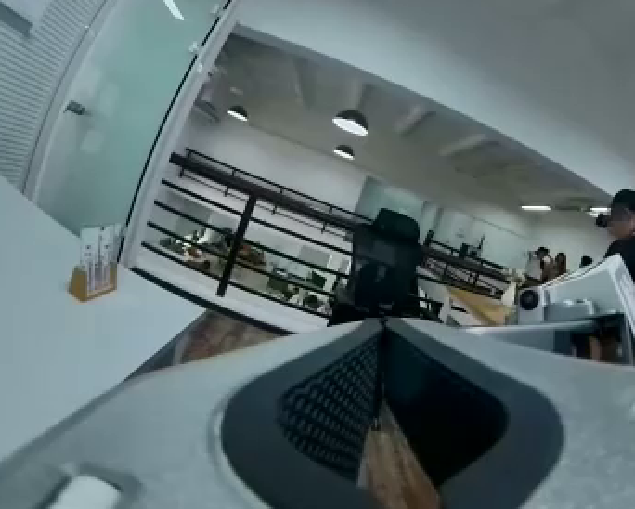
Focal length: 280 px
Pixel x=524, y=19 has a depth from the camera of 163 centimetres.
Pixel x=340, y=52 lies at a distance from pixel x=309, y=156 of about 394 centimetres.
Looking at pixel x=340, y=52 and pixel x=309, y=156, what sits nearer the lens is pixel x=340, y=52.
